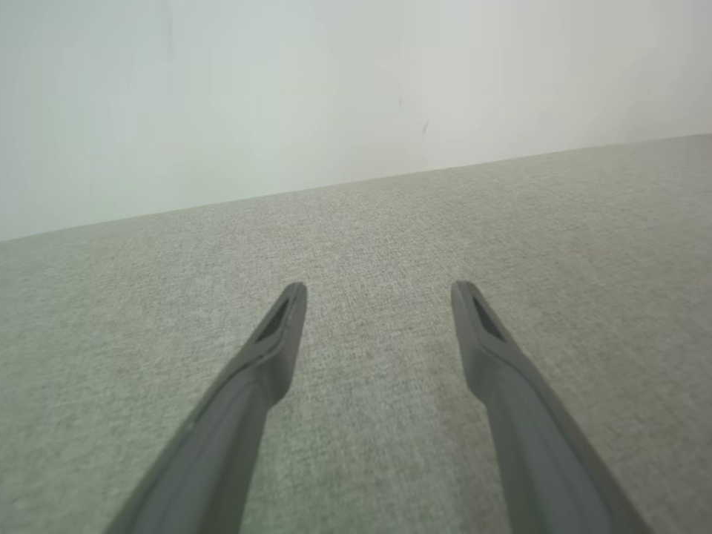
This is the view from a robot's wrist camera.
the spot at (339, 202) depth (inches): 10.0
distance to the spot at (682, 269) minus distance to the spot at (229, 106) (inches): -10.4
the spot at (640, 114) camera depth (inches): 21.6
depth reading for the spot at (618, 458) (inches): 3.6
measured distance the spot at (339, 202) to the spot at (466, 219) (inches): 3.5
